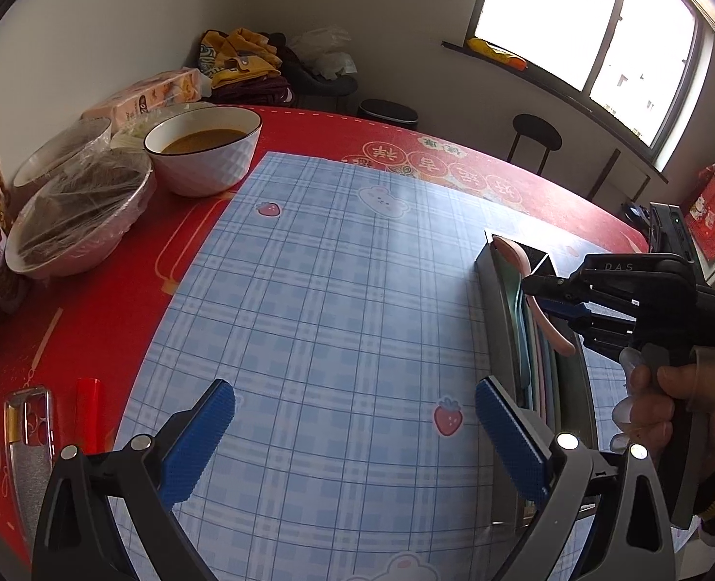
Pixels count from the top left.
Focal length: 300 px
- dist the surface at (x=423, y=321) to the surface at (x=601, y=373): 9.5 inches.
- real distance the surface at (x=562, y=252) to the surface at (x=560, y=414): 10.6 inches.
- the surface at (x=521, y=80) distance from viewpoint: 34.4 inches.
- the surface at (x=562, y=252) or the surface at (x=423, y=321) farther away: The surface at (x=562, y=252).
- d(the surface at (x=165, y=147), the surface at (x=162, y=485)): 15.5 inches.
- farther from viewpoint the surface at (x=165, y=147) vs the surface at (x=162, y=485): The surface at (x=165, y=147).
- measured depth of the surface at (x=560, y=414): 8.4 inches.
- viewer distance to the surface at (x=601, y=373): 10.0 inches.
